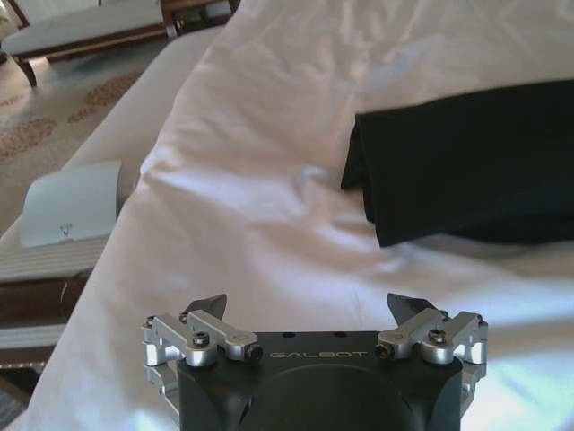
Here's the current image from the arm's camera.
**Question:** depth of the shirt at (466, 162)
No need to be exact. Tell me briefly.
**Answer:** It's 0.28 m away.

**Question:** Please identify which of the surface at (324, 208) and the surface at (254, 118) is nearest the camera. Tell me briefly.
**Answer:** Looks like the surface at (324, 208).

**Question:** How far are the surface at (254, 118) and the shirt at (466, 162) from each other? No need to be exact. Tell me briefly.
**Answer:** I'd say 0.24 m.

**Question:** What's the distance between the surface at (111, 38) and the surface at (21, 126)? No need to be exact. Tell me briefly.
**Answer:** roughly 0.96 m

